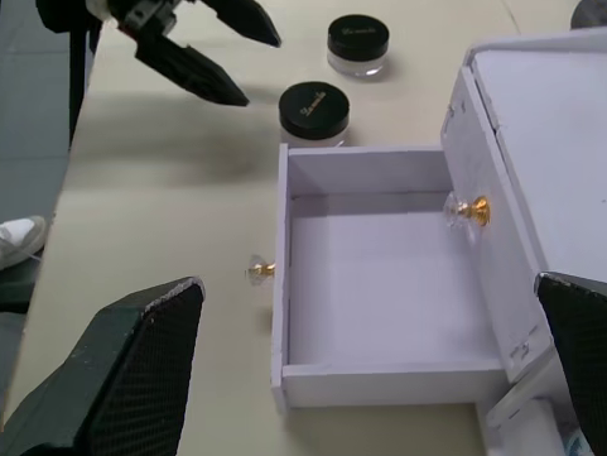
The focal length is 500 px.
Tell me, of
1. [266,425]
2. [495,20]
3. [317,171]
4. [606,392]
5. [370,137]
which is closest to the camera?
[606,392]

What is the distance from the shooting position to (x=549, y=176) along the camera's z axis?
19.9cm

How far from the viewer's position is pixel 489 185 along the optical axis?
21.8 centimetres

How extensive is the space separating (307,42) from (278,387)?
0.33 m

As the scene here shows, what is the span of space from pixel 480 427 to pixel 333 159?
17.1 centimetres

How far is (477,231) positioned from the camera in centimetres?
23.2

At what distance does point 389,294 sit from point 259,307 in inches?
3.06

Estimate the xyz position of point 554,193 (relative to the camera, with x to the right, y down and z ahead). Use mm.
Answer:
(101, -14, 193)

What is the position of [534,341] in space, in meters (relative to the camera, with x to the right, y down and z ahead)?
(0.087, 0.043, 0.180)

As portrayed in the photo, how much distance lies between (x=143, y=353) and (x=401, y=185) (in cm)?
26.2

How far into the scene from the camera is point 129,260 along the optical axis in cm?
31.8

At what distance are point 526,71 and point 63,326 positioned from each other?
11.38 inches

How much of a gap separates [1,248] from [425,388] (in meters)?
1.17

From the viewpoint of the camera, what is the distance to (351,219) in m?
0.32

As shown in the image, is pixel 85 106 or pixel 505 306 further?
pixel 85 106

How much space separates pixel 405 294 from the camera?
28.7cm

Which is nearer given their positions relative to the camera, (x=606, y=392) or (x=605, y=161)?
(x=606, y=392)

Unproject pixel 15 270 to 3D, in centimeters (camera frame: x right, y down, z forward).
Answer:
(-67.3, 10.1, 117.8)

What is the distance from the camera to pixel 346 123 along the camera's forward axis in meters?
0.37

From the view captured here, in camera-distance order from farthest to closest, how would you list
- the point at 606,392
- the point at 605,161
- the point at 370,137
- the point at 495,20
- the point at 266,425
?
the point at 495,20 > the point at 370,137 > the point at 266,425 > the point at 605,161 > the point at 606,392

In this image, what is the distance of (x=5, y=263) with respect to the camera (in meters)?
1.15

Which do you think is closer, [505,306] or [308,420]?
[505,306]

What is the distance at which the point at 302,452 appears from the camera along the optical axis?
0.25 meters
